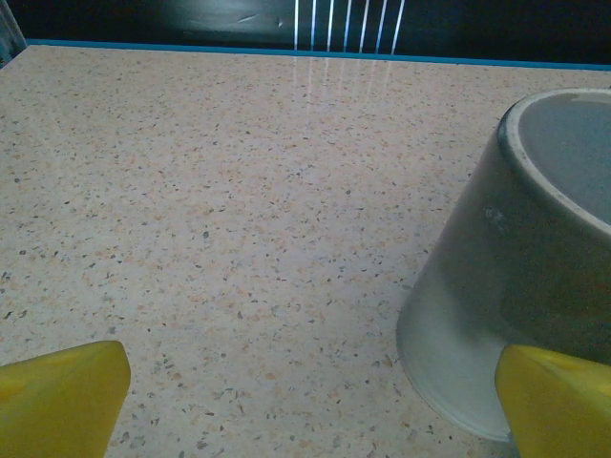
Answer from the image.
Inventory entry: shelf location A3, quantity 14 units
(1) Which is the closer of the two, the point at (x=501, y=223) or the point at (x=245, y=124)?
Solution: That's the point at (x=501, y=223).
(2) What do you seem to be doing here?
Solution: I seem to be reaching towards a cup-like object, perhaps to grasp it.
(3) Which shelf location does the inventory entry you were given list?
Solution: The entry lists shelf location A3.
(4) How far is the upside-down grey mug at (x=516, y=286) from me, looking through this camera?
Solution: Close to 9.7 cm.
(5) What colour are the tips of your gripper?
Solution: They are yellow.
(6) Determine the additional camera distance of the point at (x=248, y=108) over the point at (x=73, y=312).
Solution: My estimate is 13.1 cm.
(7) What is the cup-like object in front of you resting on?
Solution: It is resting on a pale, speckled surface.
